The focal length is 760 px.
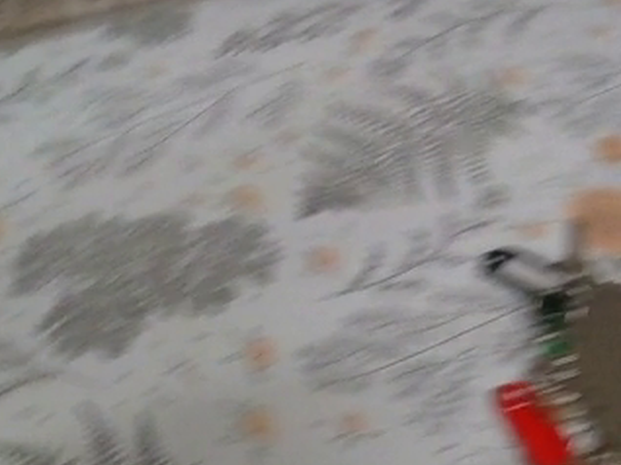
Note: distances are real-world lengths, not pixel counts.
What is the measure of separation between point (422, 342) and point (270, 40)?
0.240 metres

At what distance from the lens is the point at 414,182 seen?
0.418m

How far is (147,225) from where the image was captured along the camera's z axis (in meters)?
0.404

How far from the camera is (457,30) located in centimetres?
50.3

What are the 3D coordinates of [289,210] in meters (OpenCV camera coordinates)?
(-0.010, -0.011, 0.408)

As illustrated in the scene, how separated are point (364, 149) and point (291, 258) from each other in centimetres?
8.7

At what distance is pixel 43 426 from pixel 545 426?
21.9cm

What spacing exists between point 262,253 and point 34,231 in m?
0.119

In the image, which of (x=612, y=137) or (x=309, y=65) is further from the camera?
(x=309, y=65)

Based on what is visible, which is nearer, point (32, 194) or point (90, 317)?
point (90, 317)

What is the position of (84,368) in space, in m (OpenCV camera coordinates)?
(-0.102, 0.062, 0.350)

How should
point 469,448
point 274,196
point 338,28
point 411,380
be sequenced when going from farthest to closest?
point 338,28, point 274,196, point 411,380, point 469,448

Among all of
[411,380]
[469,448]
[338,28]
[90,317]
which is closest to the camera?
[469,448]

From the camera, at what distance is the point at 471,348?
0.349 meters

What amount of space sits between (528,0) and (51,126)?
12.49 inches

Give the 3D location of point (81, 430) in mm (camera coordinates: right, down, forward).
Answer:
(-99, 86, 331)

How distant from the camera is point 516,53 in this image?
487 mm

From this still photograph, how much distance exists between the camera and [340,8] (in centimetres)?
52.1

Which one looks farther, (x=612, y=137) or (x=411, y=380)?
(x=612, y=137)

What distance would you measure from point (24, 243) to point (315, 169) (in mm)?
156

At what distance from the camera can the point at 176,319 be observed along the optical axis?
36.6 cm

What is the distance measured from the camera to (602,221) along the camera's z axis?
0.397 meters

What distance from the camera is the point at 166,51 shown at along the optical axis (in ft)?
1.625
